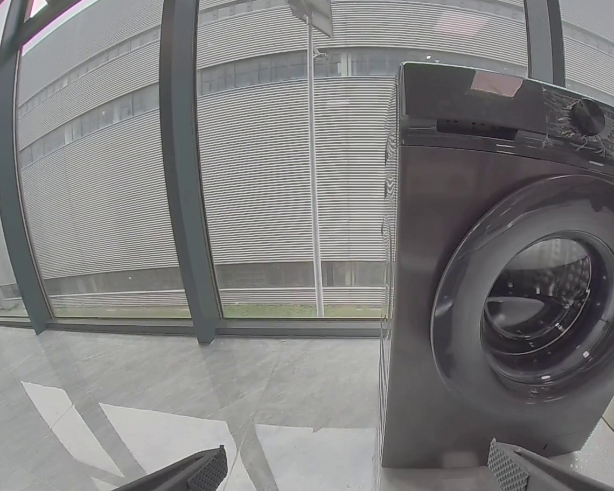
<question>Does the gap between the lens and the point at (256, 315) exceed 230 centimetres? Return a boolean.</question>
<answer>False</answer>
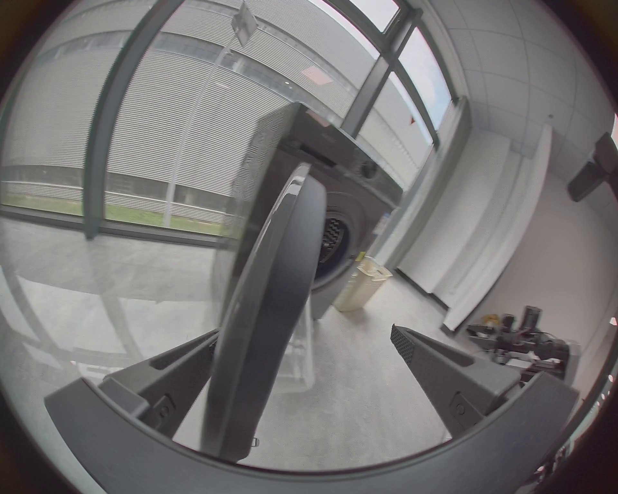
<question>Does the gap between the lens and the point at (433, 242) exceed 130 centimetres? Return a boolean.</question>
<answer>True</answer>
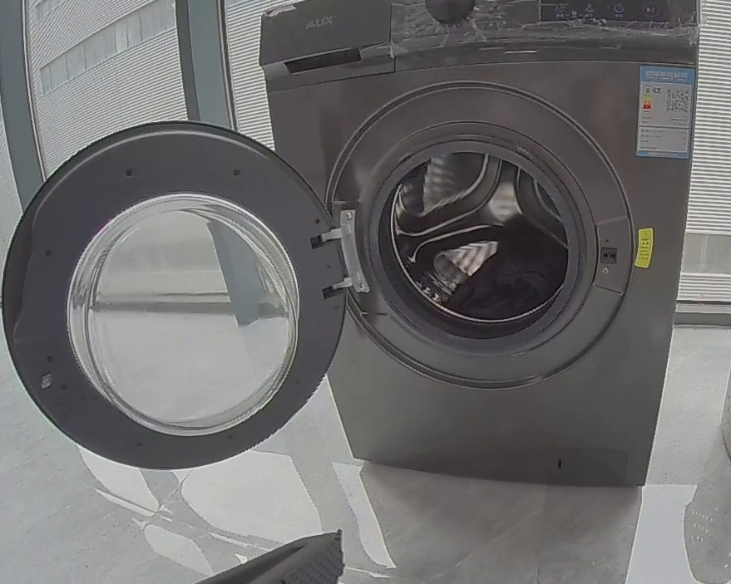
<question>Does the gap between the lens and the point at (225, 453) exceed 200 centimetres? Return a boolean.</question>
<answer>False</answer>
